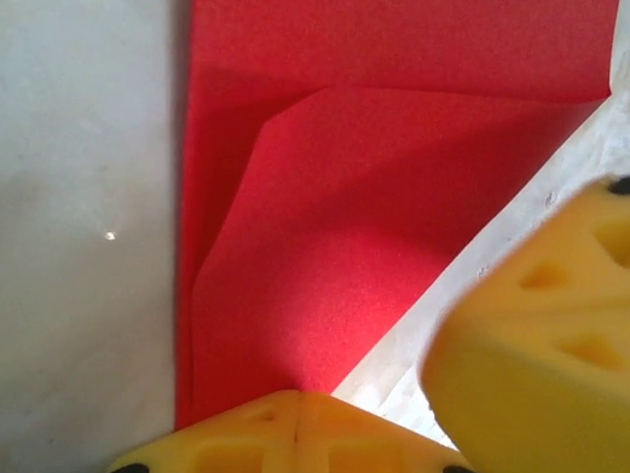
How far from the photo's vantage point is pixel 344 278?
0.09 metres

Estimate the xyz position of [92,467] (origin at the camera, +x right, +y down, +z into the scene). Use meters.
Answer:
(-0.030, 0.032, 0.063)

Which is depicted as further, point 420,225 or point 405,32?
point 420,225

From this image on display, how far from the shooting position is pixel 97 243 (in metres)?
0.05

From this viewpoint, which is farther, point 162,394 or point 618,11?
point 618,11

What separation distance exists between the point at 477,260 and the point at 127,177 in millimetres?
110

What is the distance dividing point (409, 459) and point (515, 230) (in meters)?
0.11

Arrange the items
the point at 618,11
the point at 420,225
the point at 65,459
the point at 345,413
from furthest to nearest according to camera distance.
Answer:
the point at 618,11 > the point at 420,225 > the point at 345,413 > the point at 65,459

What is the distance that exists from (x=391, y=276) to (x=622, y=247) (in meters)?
0.04

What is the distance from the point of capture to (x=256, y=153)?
2.57 inches

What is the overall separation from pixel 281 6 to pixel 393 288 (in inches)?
2.57

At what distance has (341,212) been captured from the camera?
83 mm

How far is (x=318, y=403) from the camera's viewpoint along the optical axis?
84mm

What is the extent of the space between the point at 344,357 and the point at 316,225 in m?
0.04

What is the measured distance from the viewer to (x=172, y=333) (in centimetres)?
6.6

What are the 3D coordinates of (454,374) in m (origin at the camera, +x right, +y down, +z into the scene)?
(0.017, 0.017, 0.060)

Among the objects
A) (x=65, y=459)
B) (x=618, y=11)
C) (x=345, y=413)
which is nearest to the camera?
(x=65, y=459)

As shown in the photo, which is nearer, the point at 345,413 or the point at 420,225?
the point at 345,413

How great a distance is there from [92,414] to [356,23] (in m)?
0.07

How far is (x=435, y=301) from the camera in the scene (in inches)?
5.01

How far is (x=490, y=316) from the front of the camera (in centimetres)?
5.8

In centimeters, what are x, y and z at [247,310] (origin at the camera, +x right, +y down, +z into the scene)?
(-1.1, 1.2, 7.4)

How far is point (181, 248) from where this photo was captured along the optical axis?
6.2cm
